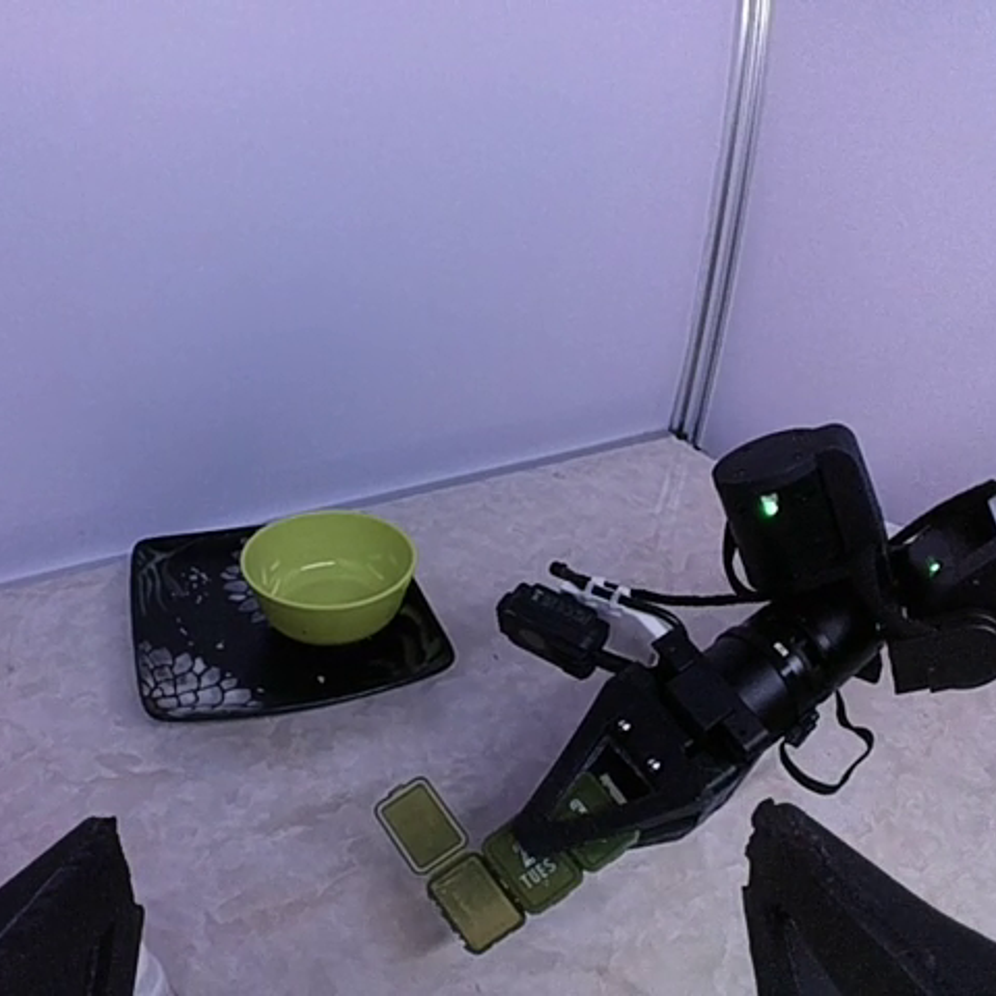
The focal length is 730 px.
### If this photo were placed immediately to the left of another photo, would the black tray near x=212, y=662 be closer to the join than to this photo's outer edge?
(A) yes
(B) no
B

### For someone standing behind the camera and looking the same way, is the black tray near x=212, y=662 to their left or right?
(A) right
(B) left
B

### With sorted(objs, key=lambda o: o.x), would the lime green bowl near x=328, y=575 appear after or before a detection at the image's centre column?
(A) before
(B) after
A

